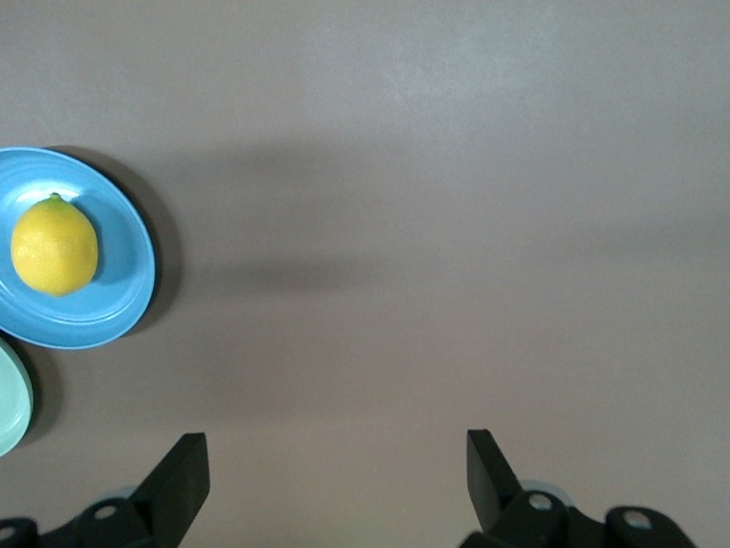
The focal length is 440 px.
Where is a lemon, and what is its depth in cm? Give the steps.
Location: (54, 246)
Edges: (23, 281), (86, 218)
Apparent span = √((86 − 23)² + (281 − 218)²) = 89 px
True span ≈ 7.4 cm
Distance = focal length × true span / apparent span = 440 × 7.4 / 89 = 36.6 cm
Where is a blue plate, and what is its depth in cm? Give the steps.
Location: (87, 319)
Edges: (77, 161), (77, 348)
Apparent span = 348 − 161 = 187 px
True span ≈ 18.7 cm
Distance = focal length × true span / apparent span = 440 × 18.7 / 187 = 44.0 cm
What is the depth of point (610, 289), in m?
0.453
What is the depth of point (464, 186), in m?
0.417
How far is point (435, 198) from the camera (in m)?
0.421
